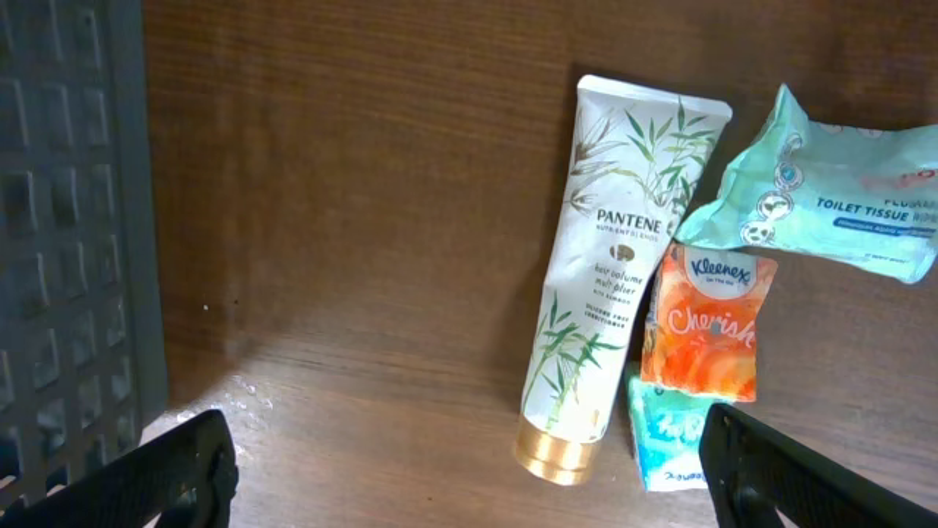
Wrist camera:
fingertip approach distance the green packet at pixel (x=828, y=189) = 133mm
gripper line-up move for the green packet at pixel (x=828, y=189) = right: 160mm / up: 10mm
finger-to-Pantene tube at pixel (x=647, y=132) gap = 192mm
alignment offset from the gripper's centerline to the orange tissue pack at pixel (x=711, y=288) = right: 122mm / down: 43mm
